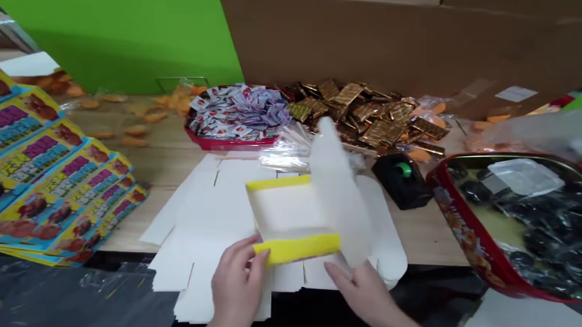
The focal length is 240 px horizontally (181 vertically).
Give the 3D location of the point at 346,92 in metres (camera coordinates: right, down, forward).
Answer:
(0.142, -0.241, 0.614)

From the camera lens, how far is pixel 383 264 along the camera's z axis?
39.9 cm

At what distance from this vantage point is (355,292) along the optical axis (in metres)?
0.303

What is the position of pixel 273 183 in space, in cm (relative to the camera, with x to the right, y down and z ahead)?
(-3.7, 5.5, 49.5)

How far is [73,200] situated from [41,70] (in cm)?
63.6

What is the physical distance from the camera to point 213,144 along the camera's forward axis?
58.3 cm

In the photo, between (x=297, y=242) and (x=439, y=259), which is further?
(x=439, y=259)

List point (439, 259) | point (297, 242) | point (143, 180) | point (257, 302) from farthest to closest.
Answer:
point (143, 180), point (439, 259), point (297, 242), point (257, 302)

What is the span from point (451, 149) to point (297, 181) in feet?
1.475

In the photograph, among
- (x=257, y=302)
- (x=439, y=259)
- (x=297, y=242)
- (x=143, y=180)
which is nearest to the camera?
(x=257, y=302)

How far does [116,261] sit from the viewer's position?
0.979 meters

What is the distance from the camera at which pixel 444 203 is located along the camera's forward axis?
1.628 feet

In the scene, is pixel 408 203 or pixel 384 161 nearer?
pixel 408 203

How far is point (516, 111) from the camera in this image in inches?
25.98

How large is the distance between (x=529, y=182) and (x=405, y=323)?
50.1cm

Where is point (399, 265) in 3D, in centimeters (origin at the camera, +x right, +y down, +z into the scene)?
(18.6, 23.3, 40.3)

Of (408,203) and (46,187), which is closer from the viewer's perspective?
(46,187)

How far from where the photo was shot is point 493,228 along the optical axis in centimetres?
49.6

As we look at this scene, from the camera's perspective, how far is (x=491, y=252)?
381 mm

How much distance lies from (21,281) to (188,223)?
1.259 metres

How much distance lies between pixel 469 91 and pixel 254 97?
1.879 feet

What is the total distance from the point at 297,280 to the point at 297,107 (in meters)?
0.499

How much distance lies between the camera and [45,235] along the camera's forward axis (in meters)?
0.338
